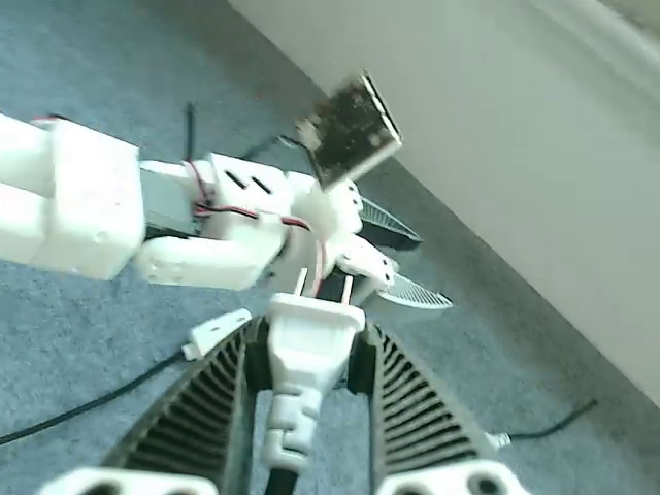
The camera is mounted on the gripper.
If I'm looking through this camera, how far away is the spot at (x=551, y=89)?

46.4cm

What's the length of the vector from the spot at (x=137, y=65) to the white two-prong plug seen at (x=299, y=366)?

49.8cm

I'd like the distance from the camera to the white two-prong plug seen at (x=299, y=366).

11.2cm

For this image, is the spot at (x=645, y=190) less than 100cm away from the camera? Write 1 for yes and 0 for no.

1

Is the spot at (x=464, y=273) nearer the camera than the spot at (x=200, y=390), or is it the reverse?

the spot at (x=200, y=390)

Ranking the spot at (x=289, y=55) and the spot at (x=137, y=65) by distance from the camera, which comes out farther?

the spot at (x=289, y=55)

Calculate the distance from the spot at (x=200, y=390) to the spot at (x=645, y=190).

48.7cm

